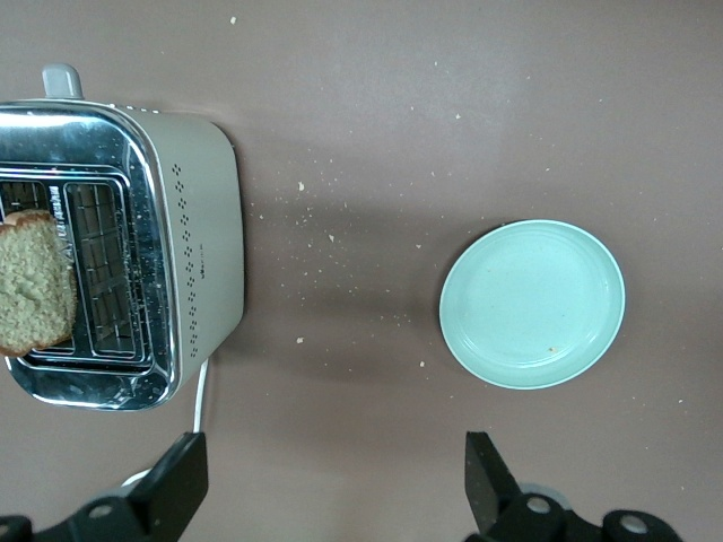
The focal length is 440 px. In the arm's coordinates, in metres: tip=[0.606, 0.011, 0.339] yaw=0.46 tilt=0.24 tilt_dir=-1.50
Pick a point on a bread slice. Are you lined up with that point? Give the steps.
Bread slice: at (35, 282)
Where the gripper would land: (384, 236)
Offset right in the picture ≈ -0.258 m
Offset up in the picture ≈ 0.006 m (measured parallel to the ground, though from here the point appears below the landing spot)
Picture right, in the arm's axes = (cos(yaw), sin(yaw)) = (cos(0.46), sin(0.46)) = (0.896, 0.444)
Picture up, in the arm's axes = (-sin(yaw), cos(yaw)) = (-0.444, 0.896)
Move = offset right × picture right + offset up × picture up = -0.258 × (0.896, 0.444) + 0.006 × (-0.444, 0.896) = (-0.234, -0.109) m
Goal = tip + move = (0.606, 0.011) + (-0.234, -0.109) = (0.372, -0.098) m
Distance to move = √((-0.234)² + (-0.109)²) = 0.258 m
Lined up (within 0.02 m)? 0.258 ≥ 0.02, so no
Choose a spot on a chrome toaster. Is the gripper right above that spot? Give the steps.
Chrome toaster: at (168, 259)
Where the gripper would land: (384, 236)
Offset right in the picture ≈ -0.155 m
Offset up in the picture ≈ 0.022 m (measured parallel to the ground, though from here the point appears below the landing spot)
Picture right, in the arm's axes = (cos(yaw), sin(yaw)) = (cos(0.46), sin(0.46)) = (0.896, 0.444)
Picture up, in the arm's axes = (-sin(yaw), cos(yaw)) = (-0.444, 0.896)
Move = offset right × picture right + offset up × picture up = -0.155 × (0.896, 0.444) + 0.022 × (-0.444, 0.896) = (-0.149, -0.049) m
Goal = tip + move = (0.606, 0.011) + (-0.149, -0.049) = (0.457, -0.038) m
Distance to move = √((-0.149)² + (-0.049)²) = 0.157 m
Lined up (within 0.02 m)? 0.157 ≥ 0.02, so no
